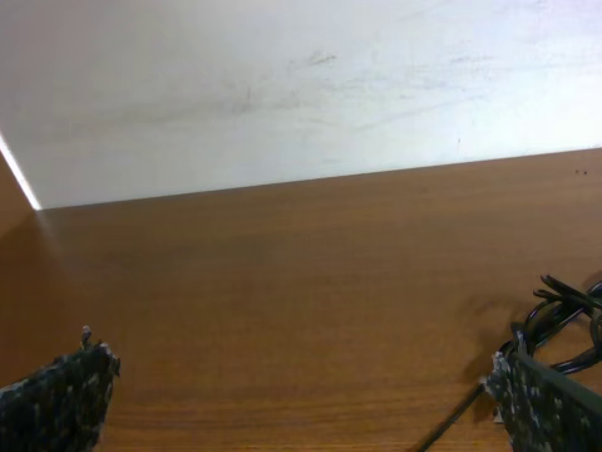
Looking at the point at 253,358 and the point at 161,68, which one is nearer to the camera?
the point at 253,358

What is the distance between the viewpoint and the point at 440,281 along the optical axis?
37.3 cm

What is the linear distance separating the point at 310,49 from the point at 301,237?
0.255 meters

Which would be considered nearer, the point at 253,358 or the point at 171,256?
the point at 253,358

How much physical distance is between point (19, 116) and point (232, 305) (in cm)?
49.1

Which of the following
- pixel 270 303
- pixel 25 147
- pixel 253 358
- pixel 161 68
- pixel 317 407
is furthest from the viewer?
pixel 25 147

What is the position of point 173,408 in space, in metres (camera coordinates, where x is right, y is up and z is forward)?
(-0.093, -0.133, 0.298)

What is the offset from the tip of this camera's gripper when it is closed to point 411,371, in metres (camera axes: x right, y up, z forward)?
(0.079, -0.071, 0.197)

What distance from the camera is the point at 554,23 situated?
49.8 centimetres

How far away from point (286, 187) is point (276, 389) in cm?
36.2

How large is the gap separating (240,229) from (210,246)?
4.7 cm

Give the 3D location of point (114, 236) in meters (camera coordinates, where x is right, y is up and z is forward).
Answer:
(-0.254, -0.015, 0.562)

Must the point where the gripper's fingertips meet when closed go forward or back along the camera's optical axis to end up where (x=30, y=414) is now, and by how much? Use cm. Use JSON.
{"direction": "back", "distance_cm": 2.7}

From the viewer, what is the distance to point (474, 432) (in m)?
0.245

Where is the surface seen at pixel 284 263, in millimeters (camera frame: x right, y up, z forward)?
(-18, -40, 441)

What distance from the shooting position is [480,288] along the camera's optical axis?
0.356 m

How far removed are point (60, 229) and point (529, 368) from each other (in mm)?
662

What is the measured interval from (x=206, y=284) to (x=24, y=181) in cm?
44.8

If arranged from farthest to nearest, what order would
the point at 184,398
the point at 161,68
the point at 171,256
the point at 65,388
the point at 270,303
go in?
the point at 161,68
the point at 171,256
the point at 270,303
the point at 184,398
the point at 65,388

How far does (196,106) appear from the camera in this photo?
59.1 centimetres

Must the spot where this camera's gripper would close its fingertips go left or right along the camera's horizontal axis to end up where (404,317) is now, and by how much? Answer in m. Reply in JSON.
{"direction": "right", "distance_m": 0.085}

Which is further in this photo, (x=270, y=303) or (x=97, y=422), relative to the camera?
(x=270, y=303)

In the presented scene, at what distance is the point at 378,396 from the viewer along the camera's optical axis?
0.916 feet

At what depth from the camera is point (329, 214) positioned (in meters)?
0.521

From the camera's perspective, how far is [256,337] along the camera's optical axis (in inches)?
13.76

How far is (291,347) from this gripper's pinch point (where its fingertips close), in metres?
0.246

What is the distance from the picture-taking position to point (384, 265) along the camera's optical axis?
1.340ft
